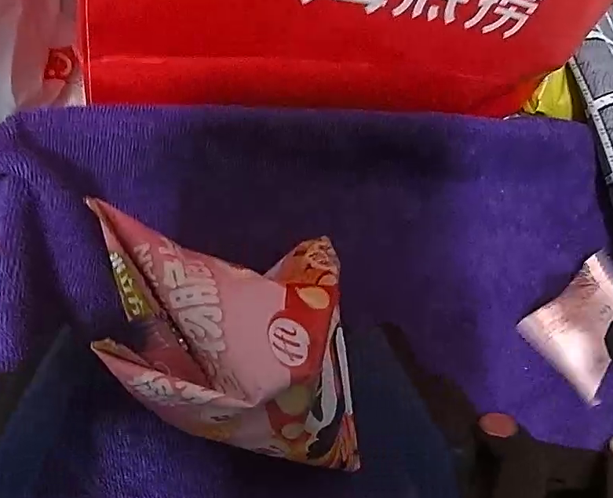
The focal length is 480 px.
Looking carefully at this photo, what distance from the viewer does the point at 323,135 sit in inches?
6.82

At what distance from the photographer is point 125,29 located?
12.4 cm

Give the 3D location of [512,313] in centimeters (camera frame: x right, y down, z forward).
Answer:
(9.4, 3.0, 20.5)

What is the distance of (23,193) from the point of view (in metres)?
0.120

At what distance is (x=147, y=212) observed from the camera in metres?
0.157

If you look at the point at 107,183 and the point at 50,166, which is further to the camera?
the point at 107,183

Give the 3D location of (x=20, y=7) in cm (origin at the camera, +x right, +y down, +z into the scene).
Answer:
(-9.5, -8.2, 12.8)

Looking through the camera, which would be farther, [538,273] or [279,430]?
[538,273]

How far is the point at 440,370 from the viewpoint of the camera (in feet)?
0.595

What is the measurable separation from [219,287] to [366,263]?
0.302 ft

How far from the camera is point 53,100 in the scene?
16.6 centimetres

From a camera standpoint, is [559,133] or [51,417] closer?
[51,417]

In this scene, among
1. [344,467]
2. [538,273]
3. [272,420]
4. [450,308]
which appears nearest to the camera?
[272,420]

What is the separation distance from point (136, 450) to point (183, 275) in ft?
0.219

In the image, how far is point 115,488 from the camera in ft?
0.405

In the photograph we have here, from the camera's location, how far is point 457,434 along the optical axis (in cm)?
7.9

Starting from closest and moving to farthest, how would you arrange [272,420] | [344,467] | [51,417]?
[51,417], [272,420], [344,467]

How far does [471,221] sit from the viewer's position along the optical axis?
21.5cm

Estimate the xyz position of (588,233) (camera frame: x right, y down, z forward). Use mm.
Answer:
(162, -5, 241)

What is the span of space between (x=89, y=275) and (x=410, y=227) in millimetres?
128

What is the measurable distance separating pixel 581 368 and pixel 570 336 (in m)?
0.016

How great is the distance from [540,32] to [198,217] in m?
0.160

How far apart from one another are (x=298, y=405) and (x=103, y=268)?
77mm
